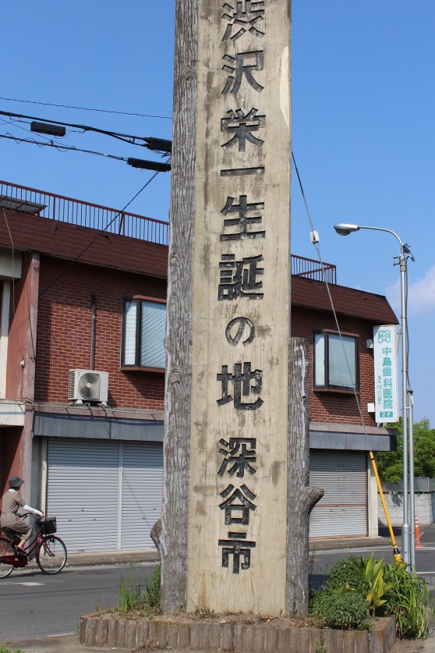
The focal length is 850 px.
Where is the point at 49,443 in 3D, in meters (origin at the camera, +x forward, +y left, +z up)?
(19.95, 3.95, -2.75)

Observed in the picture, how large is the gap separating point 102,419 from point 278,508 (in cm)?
1280

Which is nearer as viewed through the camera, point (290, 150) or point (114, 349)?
point (290, 150)

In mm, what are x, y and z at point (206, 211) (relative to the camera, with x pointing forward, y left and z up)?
(9263, 124, 1253)

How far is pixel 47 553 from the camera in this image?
56.5ft

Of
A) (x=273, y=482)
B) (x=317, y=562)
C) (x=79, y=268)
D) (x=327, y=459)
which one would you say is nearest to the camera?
(x=273, y=482)

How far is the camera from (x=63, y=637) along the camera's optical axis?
352 inches

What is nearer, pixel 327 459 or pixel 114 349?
pixel 114 349

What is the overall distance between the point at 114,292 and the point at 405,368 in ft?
27.2

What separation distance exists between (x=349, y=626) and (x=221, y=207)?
447 cm

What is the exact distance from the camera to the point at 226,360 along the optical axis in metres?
8.90

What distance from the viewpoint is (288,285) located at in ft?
29.0

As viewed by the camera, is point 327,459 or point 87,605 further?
point 327,459

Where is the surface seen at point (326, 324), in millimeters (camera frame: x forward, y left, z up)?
(27595, -3546, 76)

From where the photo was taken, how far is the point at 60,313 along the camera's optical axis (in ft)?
67.6

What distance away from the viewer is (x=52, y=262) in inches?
809

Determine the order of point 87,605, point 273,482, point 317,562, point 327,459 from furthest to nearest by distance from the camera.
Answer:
point 327,459, point 317,562, point 87,605, point 273,482

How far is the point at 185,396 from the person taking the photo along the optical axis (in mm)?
8935

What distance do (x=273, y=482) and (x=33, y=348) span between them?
1220cm

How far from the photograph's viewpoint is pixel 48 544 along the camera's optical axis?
1780 centimetres

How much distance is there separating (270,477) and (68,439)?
41.4 feet

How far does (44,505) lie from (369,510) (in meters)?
12.6

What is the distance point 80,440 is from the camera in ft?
67.8
